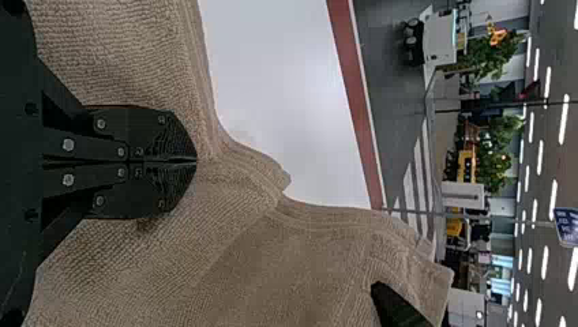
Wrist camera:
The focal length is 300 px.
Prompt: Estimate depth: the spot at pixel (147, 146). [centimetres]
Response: About 14.1 centimetres.

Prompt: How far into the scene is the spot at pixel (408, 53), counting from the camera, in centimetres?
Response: About 411.3 centimetres.

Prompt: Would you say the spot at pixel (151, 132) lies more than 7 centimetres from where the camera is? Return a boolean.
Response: True

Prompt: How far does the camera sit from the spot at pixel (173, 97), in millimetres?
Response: About 161 millimetres.

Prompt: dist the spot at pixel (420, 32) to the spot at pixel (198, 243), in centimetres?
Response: About 500.3 centimetres.

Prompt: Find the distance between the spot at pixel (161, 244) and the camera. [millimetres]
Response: About 164 millimetres.

